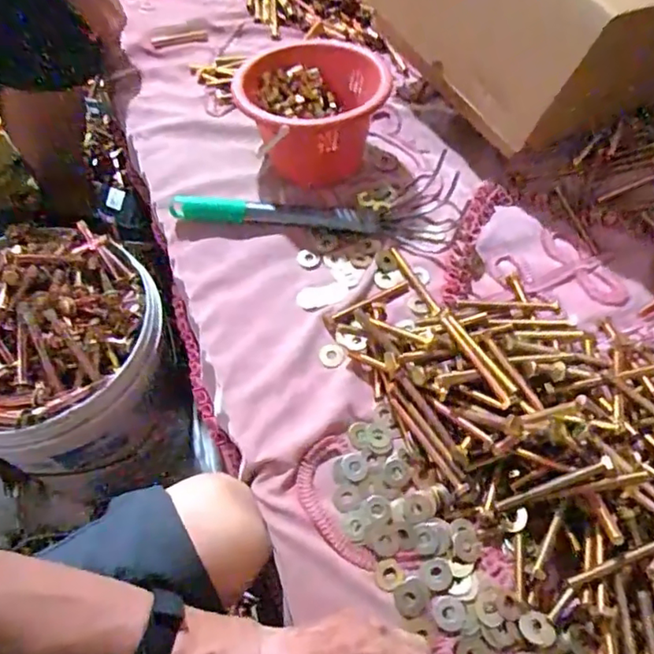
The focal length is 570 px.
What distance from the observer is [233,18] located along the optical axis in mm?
885

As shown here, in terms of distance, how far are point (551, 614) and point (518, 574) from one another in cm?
3.8

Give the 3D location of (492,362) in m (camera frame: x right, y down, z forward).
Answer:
(0.154, 0.033, 0.525)

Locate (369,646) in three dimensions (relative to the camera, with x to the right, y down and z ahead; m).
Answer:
(0.029, 0.219, 0.388)

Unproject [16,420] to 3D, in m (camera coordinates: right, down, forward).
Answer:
(-0.354, 0.106, 0.645)

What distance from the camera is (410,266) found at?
25.80 inches

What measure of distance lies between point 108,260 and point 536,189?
0.557 meters

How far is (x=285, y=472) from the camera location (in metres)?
0.516

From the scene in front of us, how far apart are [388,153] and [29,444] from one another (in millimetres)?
574

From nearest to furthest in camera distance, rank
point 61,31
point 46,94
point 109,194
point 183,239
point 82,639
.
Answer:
point 82,639, point 183,239, point 61,31, point 46,94, point 109,194

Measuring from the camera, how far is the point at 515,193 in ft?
2.307

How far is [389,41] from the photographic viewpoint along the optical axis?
83.9 cm

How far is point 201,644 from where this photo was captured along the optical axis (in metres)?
0.388

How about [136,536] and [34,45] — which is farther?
[34,45]

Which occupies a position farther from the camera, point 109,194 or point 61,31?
point 109,194

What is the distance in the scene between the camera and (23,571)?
36.6cm

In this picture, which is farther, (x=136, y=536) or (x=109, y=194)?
(x=109, y=194)

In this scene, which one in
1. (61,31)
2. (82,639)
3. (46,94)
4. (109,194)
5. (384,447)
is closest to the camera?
(82,639)

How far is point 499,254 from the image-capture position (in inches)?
25.59

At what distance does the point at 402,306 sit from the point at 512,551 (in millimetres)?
266

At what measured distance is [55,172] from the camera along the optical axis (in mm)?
983

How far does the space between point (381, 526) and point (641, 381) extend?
28.7 cm

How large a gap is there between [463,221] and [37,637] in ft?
1.857
